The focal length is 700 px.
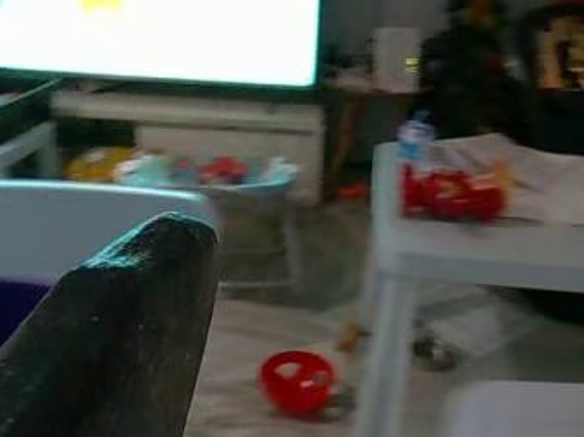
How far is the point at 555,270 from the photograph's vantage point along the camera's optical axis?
975 millimetres

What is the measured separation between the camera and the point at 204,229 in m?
0.101

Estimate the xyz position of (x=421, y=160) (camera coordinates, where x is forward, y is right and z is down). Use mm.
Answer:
(1280, 239, -109)

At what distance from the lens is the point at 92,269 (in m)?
0.080

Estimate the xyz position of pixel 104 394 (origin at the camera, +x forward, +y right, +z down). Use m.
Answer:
(0.067, -0.017, 0.016)

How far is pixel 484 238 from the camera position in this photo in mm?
1032

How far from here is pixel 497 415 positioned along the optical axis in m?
0.288

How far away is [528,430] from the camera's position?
0.281 m

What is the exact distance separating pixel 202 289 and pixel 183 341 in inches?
0.42

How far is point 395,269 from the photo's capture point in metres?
1.010

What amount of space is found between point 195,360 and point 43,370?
0.033 metres

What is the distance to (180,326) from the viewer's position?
87 millimetres

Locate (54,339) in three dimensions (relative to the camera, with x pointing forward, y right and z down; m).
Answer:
(0.068, -0.022, 0.011)

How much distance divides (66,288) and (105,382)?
1.4 cm

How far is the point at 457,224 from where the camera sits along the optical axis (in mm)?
1067
